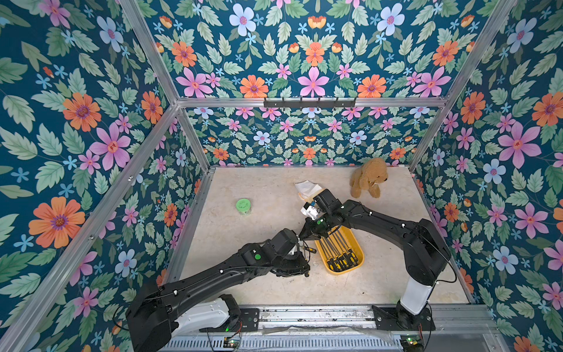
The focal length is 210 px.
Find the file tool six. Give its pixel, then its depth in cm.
(335, 260), 87.8 cm
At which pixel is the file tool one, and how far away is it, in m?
(352, 255), 0.885 m
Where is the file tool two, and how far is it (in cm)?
(348, 257), 88.5 cm
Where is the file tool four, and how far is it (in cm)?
(342, 259), 86.9 cm
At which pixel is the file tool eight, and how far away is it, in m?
(313, 251), 0.900 m
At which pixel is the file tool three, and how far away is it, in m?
(342, 254), 0.897 m
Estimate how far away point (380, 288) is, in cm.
83.2
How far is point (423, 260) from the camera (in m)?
0.47
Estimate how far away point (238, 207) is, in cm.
100.6
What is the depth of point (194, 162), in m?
1.17
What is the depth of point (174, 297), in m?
0.43
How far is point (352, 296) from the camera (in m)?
0.81
